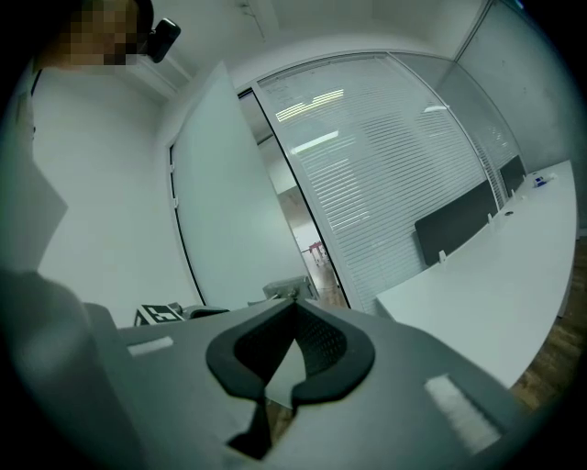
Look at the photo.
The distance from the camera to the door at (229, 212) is 69 cm.
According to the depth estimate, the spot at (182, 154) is 79 cm from the camera.
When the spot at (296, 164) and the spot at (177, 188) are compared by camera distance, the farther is the spot at (177, 188).
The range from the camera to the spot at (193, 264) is 73 cm.
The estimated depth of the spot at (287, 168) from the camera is 65 cm.
